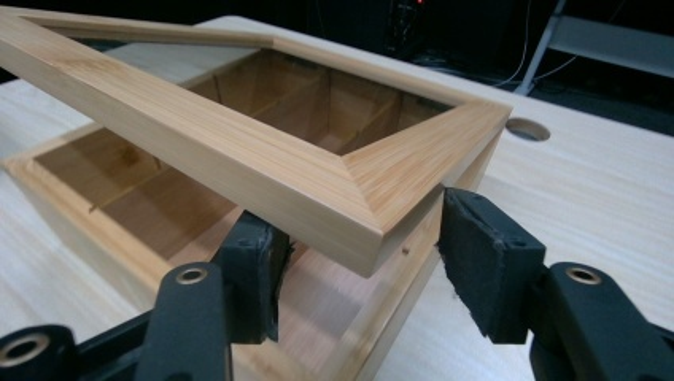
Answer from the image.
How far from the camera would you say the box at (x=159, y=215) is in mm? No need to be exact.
about 210 mm
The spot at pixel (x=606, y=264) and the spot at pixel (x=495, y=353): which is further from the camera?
the spot at pixel (x=606, y=264)
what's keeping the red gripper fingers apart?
The gripper fingers are black, not red.
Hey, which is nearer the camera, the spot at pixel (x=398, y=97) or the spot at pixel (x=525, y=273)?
the spot at pixel (x=525, y=273)
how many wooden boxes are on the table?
There is one wooden box.
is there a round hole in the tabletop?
Yes, there's a round hole in the table near the corner of the lid.
